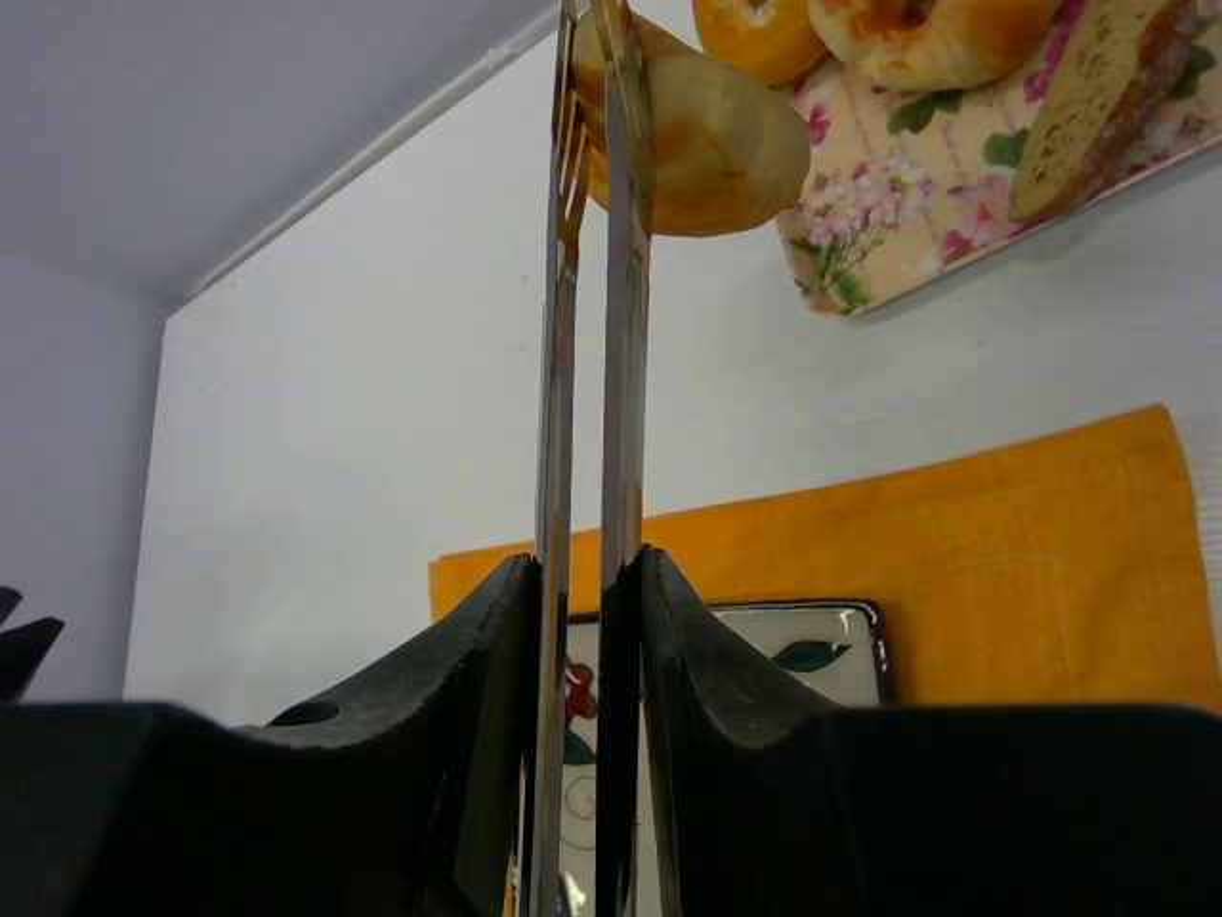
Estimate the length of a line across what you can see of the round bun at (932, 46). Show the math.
Real size ≈ 8.7 cm
Endpoints: (827, 46), (1037, 46)
Apparent size = 1037 − 827 = 210 px
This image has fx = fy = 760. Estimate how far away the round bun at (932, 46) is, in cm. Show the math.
Depth = focal length × real size ÷ apparent size = 760 × 8.7 ÷ 210 = 31.5 cm
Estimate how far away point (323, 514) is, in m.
0.630
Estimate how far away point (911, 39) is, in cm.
33.0
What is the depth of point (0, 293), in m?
0.841
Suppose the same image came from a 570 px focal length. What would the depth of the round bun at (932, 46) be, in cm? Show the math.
Depth = focal length × real size ÷ apparent size = 570 × 8.7 ÷ 210 = 23.6 cm
